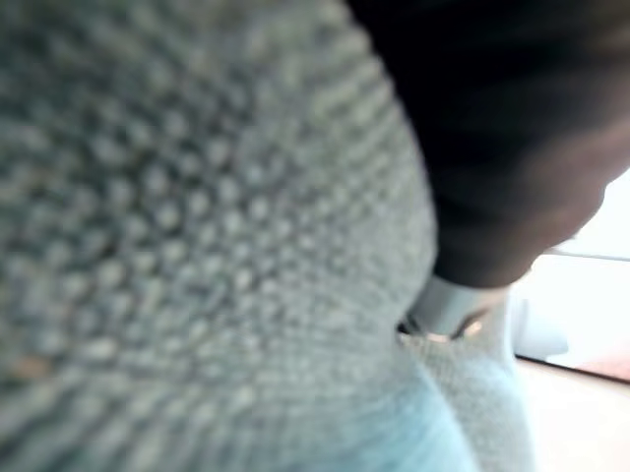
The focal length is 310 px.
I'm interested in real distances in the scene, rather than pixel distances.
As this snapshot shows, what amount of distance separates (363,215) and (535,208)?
4.1cm

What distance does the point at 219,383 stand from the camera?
0.187 ft

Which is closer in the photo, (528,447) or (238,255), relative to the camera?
(238,255)

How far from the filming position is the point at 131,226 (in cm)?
5.1

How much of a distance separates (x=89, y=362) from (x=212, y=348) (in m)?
0.018

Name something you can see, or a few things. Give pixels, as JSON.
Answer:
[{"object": "teal weave", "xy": [197, 245]}]

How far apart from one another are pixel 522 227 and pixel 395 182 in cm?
3.5

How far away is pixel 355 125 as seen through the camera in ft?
0.203

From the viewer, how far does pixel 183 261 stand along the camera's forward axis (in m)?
0.054

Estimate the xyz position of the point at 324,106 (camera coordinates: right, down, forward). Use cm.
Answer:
(0.0, -2.8, 5.9)

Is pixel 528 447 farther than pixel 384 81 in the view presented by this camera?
Yes

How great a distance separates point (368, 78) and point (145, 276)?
0.056m

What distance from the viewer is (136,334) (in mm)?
51

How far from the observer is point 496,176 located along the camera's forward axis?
0.226 feet

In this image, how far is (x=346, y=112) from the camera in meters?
0.061

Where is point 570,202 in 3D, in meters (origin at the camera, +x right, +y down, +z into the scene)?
(0.054, -0.011, 0.067)

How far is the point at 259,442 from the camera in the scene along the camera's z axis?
0.049 meters
